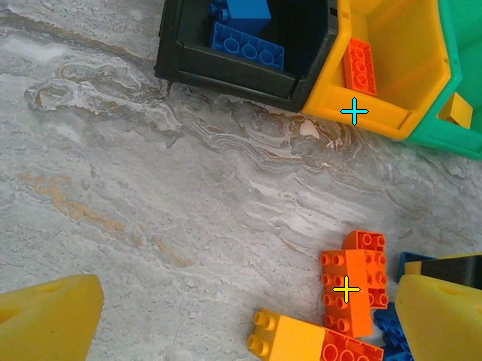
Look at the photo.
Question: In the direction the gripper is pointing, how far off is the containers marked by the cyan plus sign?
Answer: 7.6 inches.

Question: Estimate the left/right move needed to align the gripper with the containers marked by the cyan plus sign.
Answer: 3.7 inches to the right.

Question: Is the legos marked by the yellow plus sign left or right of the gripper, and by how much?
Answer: 3.0 inches to the right.

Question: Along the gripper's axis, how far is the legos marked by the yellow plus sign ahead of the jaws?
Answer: 3.9 inches.

